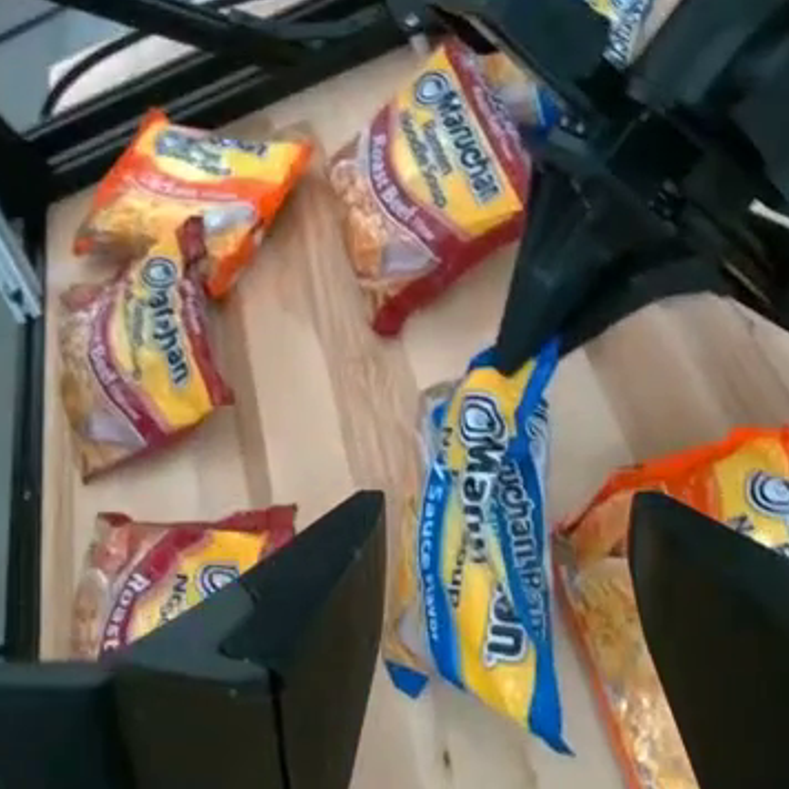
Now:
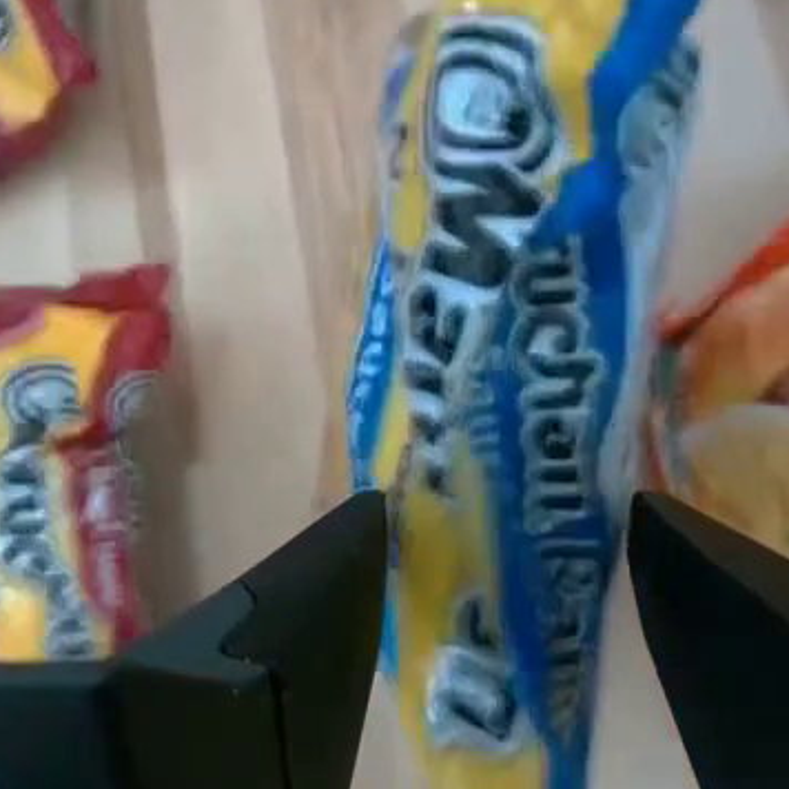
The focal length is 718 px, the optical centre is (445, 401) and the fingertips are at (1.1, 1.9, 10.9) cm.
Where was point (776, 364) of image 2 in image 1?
[614, 539]
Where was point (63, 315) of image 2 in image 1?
[224, 536]
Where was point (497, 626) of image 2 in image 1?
[512, 609]
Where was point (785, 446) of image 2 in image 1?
[621, 577]
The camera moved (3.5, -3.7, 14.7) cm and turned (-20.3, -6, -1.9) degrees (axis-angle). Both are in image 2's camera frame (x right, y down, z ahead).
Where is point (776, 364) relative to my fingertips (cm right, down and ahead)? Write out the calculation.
Same point in image 1: (614, 539)
Lens distortion: small
Corrected for the turn = (614, 539) rotated by (20.3, 6, 1.9) degrees = (695, 289)
Parallax in x = 695 - 776 = -81 px
Pixels from centre = 695 - 445 = 250 px
Depth = (focal length · move right - pixels from centre · move ahead) / parallax = (718 · 3.5 - 250 · 14.7) / (-81) = (2513 - 3675) / (-81) = -1162 / (-81) = 14.3 cm
Right of the camera = (x - centre x) · depth / focal length = (776 - 445) · 14.3 / 718 = 6.6 cm
Down from the camera = (y - centre y) · depth / focal length = (364 - 401) · 14.3 / 718 = -0.7 cm
Offset = (right, down, depth) - fingertips = (6.6, -0.7, 14.3) - (1.1, 1.9, 10.9) = (5.5, -2.6, 3.4) cm
Between the fingers? no
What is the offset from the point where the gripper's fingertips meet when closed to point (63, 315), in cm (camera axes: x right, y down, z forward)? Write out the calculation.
Same point in image 1: (224, 536)
Lens distortion: small
Corrected for the turn = (224, 536) rotated by (20.3, 6, 1.9) degrees = (305, 273)
Parallax in x = 305 - 63 = 242 px
Pixels from centre = 305 - 445 = -140 px
Depth = (focal length · move right - pixels from centre · move ahead) / parallax = (718 · 3.5 - (-140) · 14.7) / 242 = (2513 - (-2058)) / 242 = 4571 / 242 = 18.9 cm
Right of the camera = (x - centre x) · depth / focal length = (63 - 445) · 18.9 / 718 = -10.1 cm
Down from the camera = (y - centre y) · depth / focal length = (315 - 401) · 18.9 / 718 = -2.3 cm
Offset = (right, down, depth) - fingertips = (-10.1, -2.3, 18.9) - (1.1, 1.9, 10.9) = (-11.2, -4.2, 8.0) cm
Between the fingers? no
